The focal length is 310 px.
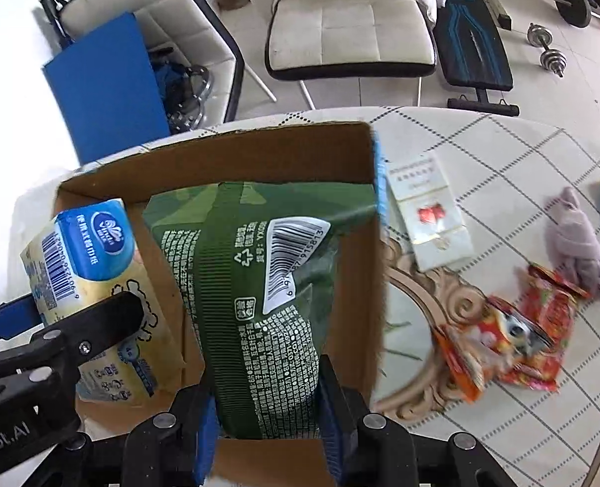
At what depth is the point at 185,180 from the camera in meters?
0.278

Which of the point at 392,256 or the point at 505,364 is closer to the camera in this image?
the point at 505,364

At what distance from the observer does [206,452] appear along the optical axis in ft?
0.210

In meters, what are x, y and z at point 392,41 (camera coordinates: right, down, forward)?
(0.234, -0.495, 0.603)

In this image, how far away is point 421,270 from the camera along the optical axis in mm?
262

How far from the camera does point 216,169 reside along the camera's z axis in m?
0.252

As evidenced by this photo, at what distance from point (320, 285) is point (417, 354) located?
209 millimetres

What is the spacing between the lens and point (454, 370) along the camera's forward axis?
0.219 meters

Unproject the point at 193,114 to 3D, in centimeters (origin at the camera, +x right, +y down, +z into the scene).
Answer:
(-26.3, -34.3, 71.1)

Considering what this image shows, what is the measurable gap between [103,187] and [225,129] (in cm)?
15.1

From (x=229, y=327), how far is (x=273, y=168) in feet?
0.613

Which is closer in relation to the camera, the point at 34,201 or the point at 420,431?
the point at 420,431

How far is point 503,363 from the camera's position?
0.193 meters

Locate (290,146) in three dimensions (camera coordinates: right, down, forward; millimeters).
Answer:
(-6, -69, 209)

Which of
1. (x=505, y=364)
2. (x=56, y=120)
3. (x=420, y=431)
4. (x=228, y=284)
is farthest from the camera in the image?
(x=56, y=120)

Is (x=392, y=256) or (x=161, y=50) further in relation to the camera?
(x=161, y=50)

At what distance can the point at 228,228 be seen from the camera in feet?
0.272

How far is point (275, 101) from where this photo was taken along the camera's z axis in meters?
1.132

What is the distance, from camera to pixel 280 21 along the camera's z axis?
2.255 ft

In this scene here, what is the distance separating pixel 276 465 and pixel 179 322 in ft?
0.584

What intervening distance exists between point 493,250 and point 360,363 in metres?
0.166

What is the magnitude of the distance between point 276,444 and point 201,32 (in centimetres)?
84.0

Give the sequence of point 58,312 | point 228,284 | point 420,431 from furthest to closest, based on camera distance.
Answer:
1. point 420,431
2. point 58,312
3. point 228,284
